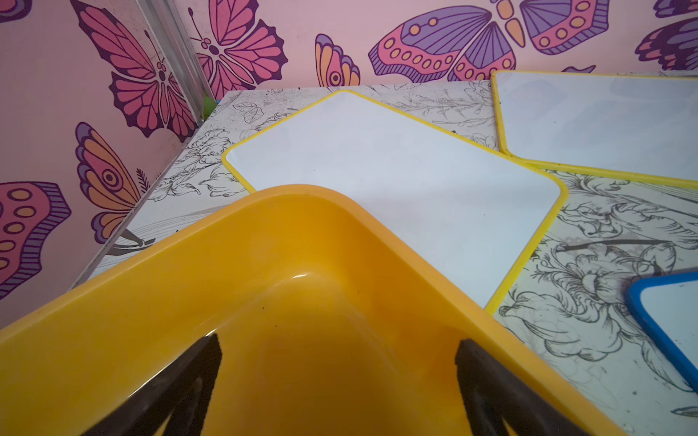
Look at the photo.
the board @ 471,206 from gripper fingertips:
0.177m.
